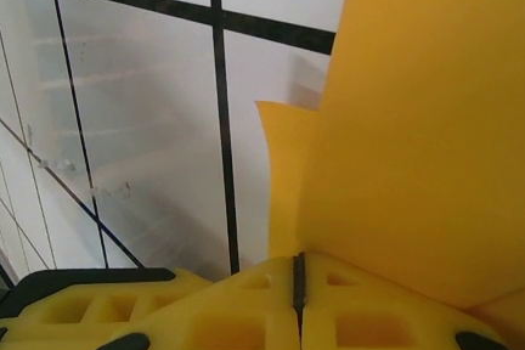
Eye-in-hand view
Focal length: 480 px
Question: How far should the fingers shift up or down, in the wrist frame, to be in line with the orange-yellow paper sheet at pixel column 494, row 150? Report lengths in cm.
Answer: 4.1 cm up

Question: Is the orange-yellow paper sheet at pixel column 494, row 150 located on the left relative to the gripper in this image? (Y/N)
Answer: N

